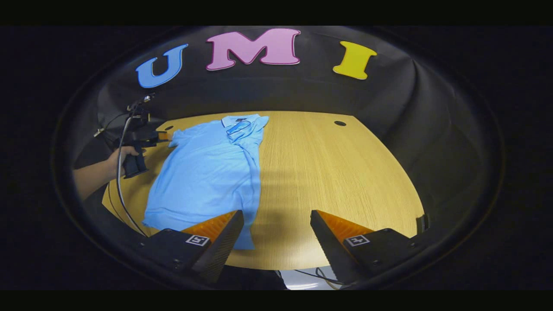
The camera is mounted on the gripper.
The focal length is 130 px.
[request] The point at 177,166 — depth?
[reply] 326 mm
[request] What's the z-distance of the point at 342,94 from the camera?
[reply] 474 mm
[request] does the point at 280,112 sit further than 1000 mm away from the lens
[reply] no
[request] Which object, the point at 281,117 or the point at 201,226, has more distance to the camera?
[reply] the point at 281,117
